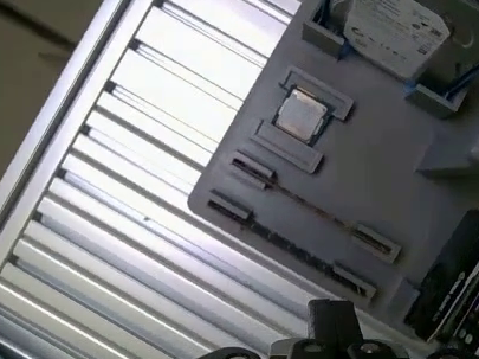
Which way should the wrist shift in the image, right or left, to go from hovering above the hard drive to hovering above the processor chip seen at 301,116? left
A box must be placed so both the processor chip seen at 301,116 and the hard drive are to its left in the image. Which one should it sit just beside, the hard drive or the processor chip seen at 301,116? the hard drive
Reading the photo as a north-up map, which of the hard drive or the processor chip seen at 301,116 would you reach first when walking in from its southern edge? the processor chip
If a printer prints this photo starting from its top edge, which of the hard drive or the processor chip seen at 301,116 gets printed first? the hard drive
